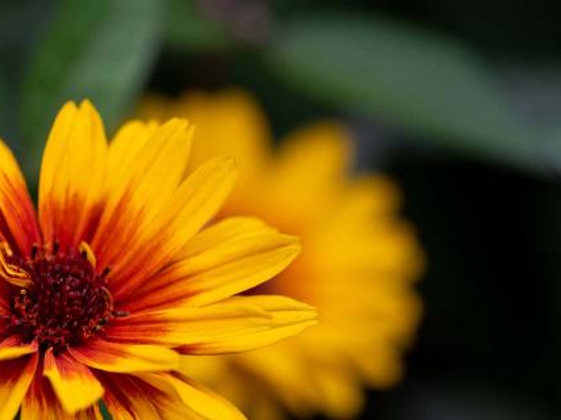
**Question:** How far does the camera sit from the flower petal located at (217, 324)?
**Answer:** Approximately 243 mm.

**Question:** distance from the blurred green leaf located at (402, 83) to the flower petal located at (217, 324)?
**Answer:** approx 161 mm

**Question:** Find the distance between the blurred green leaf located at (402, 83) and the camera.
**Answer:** Approximately 390 mm.

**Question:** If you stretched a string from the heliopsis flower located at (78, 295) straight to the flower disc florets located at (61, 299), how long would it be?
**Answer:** I'd say 3 mm.

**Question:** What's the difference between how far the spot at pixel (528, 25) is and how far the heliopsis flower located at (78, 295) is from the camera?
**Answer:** Roughly 220 mm farther from the camera.

